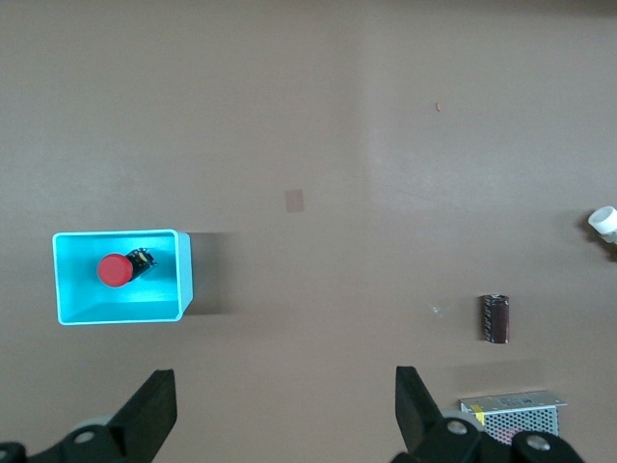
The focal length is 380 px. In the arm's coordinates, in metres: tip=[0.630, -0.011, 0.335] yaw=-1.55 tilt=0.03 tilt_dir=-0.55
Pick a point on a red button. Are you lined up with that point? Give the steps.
Red button: pixel (114, 270)
Where the gripper would land: (300, 265)
Offset right in the image: about -0.210 m
Offset up in the image: about 0.010 m
Image right, in the arm's axes = (cos(yaw), sin(yaw)) = (cos(-1.55), sin(-1.55)) = (0.021, -1.000)
Image up, in the arm's axes = (-sin(yaw), cos(yaw)) = (1.000, 0.021)
Move = offset right * image right + offset up * image up = -0.210 * (0.021, -1.000) + 0.010 * (1.000, 0.021) = (0.006, 0.210) m
New position = tip + move = (0.630, -0.011) + (0.006, 0.210) = (0.636, 0.199) m
Distance to move = sqrt(0.006^2 + 0.210^2) = 0.210 m
Lined up (within 0.02 m)? 0.210 >= 0.02, so no
